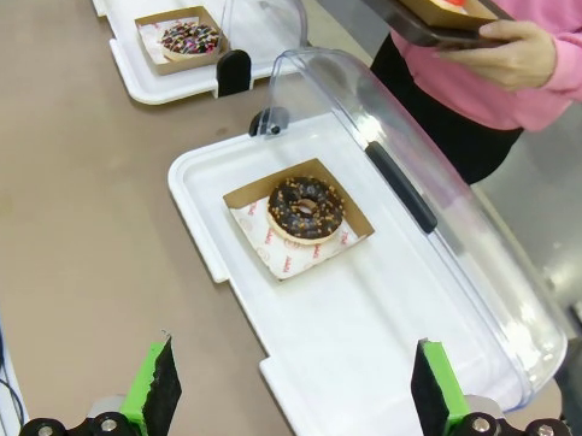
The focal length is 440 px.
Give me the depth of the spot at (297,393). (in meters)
0.419m
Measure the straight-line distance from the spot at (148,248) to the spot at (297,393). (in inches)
9.4in
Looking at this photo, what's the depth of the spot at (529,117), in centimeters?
62.5cm
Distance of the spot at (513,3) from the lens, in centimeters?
51.5cm
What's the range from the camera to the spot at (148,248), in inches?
19.6in
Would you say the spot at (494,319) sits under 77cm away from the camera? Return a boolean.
True
